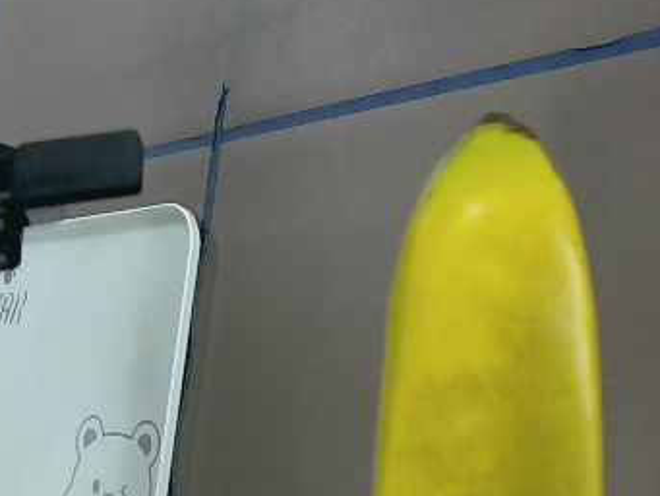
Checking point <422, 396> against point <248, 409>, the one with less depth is point <422, 396>.
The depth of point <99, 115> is 77.9 centimetres.
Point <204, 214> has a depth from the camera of 65.3 centimetres.
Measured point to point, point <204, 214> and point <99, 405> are 16.7 centimetres apart.
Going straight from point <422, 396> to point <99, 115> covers 68.6 centimetres.
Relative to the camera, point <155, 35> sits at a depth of 74.8 centimetres.
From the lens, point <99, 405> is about 68.2 centimetres away.
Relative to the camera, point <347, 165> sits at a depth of 56.7 centimetres.
